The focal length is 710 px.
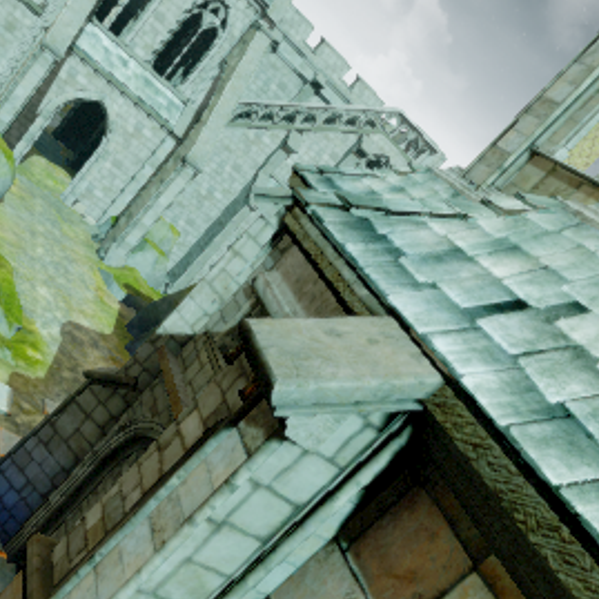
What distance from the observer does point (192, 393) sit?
35.0ft

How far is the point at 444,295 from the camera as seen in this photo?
4729 millimetres

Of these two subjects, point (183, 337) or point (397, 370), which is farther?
point (183, 337)

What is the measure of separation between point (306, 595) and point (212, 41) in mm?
34392

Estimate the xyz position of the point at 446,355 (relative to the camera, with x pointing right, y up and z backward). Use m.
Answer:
(0.80, -0.32, -4.08)

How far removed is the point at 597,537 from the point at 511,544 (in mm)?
532

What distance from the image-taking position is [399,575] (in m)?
3.92

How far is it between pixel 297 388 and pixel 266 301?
2302 millimetres

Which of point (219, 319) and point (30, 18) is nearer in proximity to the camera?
point (219, 319)

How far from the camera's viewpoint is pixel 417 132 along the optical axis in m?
38.5

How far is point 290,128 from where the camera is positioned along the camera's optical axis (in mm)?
36018

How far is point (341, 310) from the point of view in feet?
17.3

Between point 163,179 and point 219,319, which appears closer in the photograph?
point 219,319

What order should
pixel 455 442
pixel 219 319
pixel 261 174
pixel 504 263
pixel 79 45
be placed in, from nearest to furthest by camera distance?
pixel 455 442
pixel 504 263
pixel 219 319
pixel 79 45
pixel 261 174

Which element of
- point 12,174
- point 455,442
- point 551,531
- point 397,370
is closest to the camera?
point 551,531

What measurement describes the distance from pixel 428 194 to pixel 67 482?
7.62m

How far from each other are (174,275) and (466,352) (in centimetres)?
3375

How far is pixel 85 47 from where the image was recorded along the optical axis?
29.9 metres

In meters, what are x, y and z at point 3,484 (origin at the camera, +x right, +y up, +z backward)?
(-5.43, -3.40, -12.37)

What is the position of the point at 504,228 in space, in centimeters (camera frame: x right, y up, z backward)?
(149, 51, -551)

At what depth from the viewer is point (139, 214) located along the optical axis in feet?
98.5

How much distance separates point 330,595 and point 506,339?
1815 millimetres

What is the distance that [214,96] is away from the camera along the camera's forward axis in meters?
31.1
